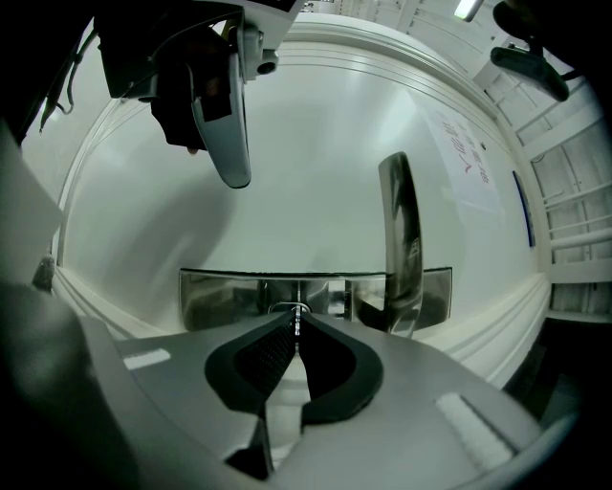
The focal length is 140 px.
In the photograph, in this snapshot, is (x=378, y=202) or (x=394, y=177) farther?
(x=378, y=202)

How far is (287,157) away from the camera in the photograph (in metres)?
0.160

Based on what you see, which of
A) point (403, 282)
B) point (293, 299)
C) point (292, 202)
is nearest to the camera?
point (403, 282)

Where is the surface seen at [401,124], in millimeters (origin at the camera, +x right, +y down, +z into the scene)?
(161, -196, 172)

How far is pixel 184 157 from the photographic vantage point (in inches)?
6.22

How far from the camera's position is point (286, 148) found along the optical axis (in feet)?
0.529

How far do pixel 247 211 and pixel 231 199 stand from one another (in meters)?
0.026

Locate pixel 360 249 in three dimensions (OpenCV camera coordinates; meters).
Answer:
(0.060, 0.007, 0.146)

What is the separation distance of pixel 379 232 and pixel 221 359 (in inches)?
6.59

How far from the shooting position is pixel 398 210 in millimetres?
80

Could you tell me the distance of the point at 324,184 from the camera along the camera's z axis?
0.156m

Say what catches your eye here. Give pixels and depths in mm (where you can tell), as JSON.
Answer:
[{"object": "paper notice", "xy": [469, 158]}, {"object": "lever handle", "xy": [402, 240], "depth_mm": 77}, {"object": "round lock cylinder", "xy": [289, 309]}]

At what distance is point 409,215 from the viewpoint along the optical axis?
7.5 centimetres

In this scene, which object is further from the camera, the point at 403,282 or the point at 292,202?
the point at 292,202

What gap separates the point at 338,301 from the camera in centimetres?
12.5

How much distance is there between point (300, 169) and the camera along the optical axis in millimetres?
158

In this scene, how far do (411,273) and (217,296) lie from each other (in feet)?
0.546

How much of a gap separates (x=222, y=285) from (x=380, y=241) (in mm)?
173
